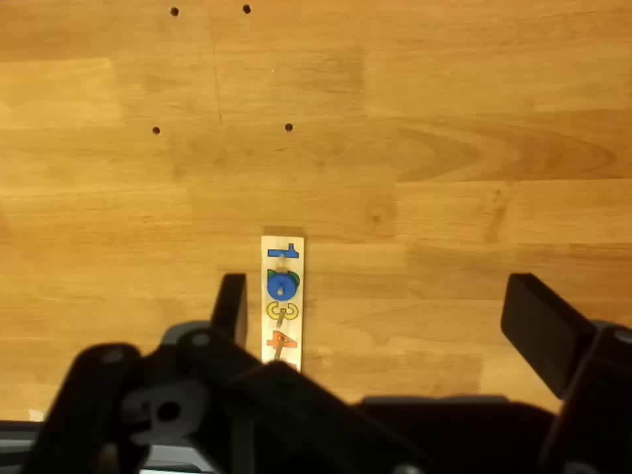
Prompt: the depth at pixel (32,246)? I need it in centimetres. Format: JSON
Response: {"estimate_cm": 64.4}

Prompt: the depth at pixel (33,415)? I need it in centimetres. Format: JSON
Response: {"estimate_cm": 74.9}

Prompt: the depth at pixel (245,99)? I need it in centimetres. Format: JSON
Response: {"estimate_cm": 55.2}

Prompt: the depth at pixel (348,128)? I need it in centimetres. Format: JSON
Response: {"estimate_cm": 55.3}

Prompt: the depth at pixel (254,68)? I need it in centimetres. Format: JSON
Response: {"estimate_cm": 53.8}

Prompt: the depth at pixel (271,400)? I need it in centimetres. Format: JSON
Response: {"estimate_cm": 8.6}

